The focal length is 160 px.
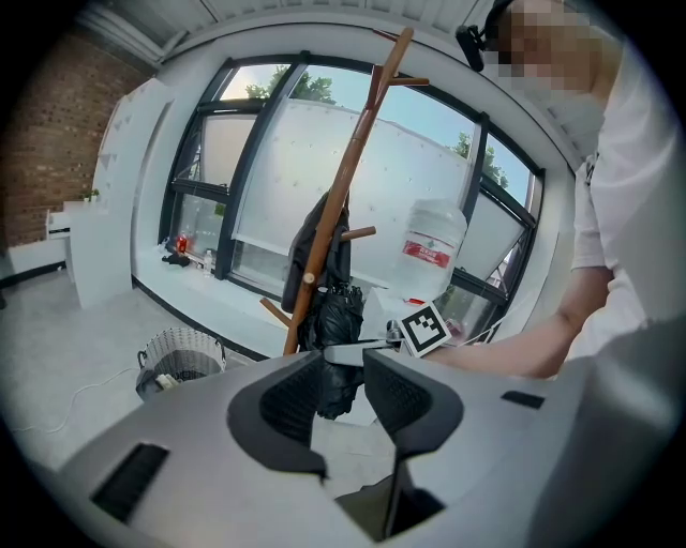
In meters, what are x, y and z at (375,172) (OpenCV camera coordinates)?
(0.230, -0.720, 1.066)

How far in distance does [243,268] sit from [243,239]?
275 mm

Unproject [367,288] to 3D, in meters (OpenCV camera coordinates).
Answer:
(0.185, 0.139, 1.293)

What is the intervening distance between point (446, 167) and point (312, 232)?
52.69 inches

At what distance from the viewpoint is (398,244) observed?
117.3 cm

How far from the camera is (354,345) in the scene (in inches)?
8.86

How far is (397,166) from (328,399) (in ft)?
4.439

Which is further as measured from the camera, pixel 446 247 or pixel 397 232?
pixel 397 232

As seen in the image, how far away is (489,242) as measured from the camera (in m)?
1.186

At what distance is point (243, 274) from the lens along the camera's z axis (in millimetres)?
1313

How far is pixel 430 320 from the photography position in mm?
213

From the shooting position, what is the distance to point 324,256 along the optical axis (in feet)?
0.991

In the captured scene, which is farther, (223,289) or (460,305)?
(460,305)

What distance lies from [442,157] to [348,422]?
196.6 centimetres

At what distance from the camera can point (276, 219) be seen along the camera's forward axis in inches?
45.42

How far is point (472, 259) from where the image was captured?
126.6 cm

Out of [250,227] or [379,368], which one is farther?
[250,227]

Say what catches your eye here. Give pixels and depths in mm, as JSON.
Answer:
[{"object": "dark garment", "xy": [301, 250], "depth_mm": 317}, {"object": "rack", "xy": [334, 215], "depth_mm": 288}, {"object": "umbrella", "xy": [338, 322], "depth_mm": 261}]
